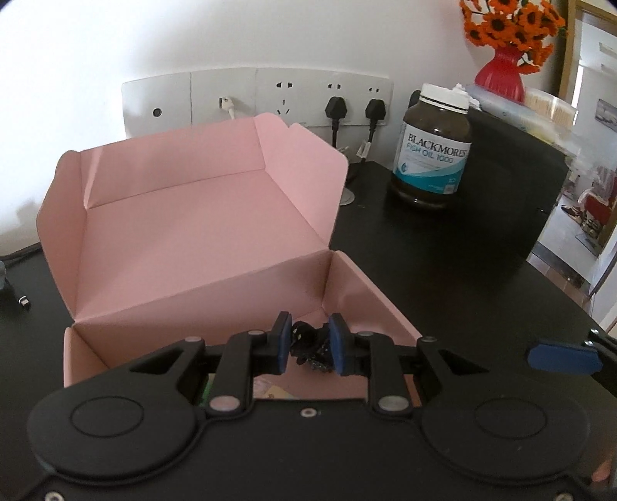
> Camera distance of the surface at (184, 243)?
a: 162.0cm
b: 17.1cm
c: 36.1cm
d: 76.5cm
b: 17.1cm
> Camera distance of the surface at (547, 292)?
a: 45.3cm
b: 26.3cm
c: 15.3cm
b: 26.3cm
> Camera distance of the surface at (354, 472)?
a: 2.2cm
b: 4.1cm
b: 4.1cm
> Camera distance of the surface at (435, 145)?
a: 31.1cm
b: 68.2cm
a: 31.1cm
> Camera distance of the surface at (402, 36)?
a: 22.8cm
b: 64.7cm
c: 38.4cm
c: 38.4cm
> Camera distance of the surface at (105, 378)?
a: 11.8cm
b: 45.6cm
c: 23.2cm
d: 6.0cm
d: 6.0cm
